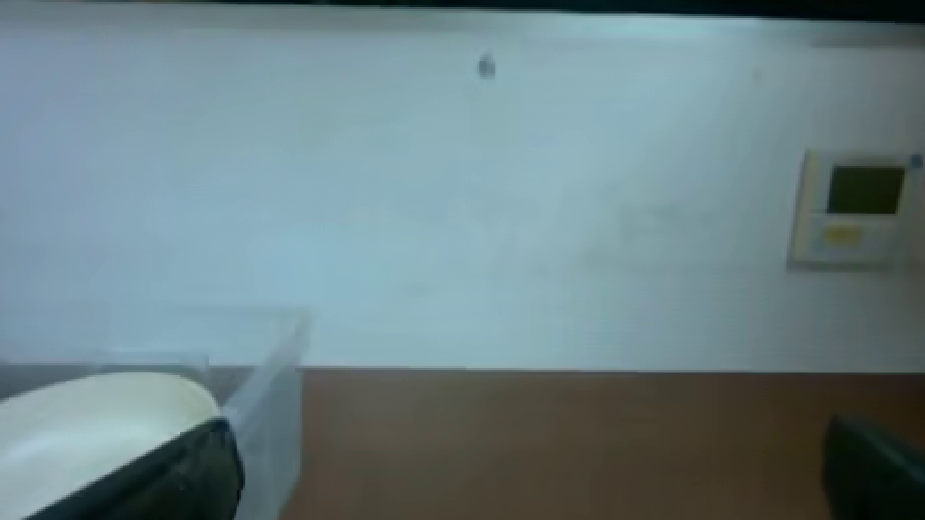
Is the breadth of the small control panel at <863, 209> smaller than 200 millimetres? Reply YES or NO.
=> YES
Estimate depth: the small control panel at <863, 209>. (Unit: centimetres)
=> 60.1
